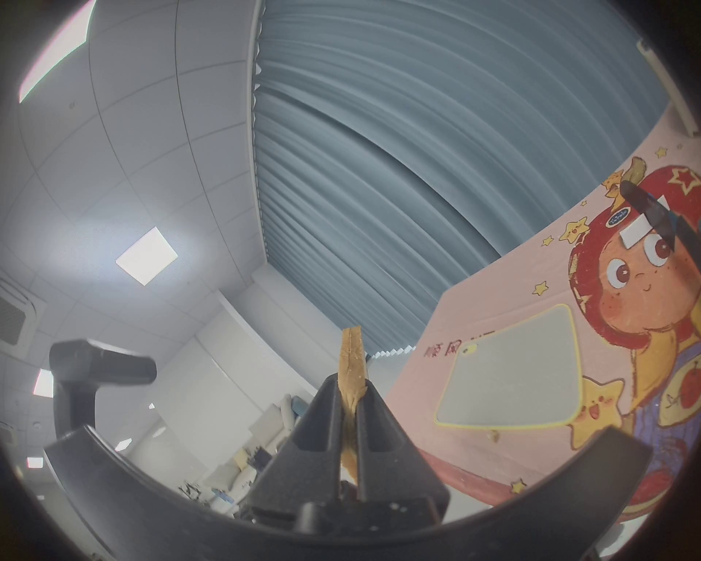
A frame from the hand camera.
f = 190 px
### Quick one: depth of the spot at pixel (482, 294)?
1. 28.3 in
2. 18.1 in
2. 18.1 in

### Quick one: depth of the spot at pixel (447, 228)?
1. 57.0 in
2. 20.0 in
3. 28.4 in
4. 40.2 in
4. 40.2 in

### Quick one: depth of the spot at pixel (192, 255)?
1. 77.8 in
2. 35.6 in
1. 77.8 in

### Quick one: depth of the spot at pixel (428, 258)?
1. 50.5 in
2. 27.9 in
1. 50.5 in

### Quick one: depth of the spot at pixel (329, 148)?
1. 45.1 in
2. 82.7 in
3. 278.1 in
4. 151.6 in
1. 45.1 in

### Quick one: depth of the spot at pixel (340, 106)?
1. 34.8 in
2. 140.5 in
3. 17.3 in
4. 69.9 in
1. 34.8 in

